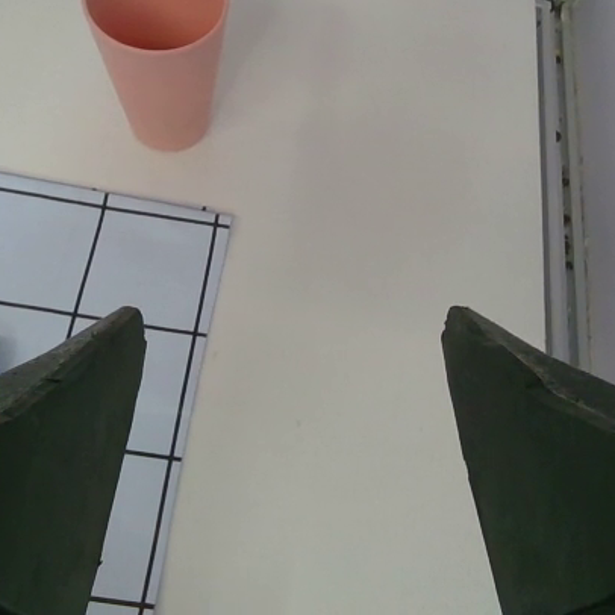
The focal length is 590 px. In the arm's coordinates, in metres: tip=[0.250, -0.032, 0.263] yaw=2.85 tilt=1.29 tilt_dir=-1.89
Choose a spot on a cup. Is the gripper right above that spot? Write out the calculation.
Cup: pixel (155, 0)
Going straight down, the gripper lands at: (253, 428)
Error right in the image ≈ -0.079 m
Error up in the image ≈ 0.270 m
Image right, in the arm's axes = (cos(yaw), sin(yaw)) = (cos(2.85), sin(2.85)) = (-0.958, 0.287)
Image up, in the arm's axes = (-sin(yaw), cos(yaw)) = (-0.287, -0.958)
Move = error right × image right + error up × image up = -0.079 × (-0.958, 0.287) + 0.270 × (-0.287, -0.958) = (-0.002, -0.281) m
New position = tip + move = (0.250, -0.032) + (-0.002, -0.281) = (0.248, -0.313) m
Distance to move = √((-0.002)² + (-0.281)²) = 0.281 m
Lined up (within 0.02 m)? 0.281 ≥ 0.02, so no
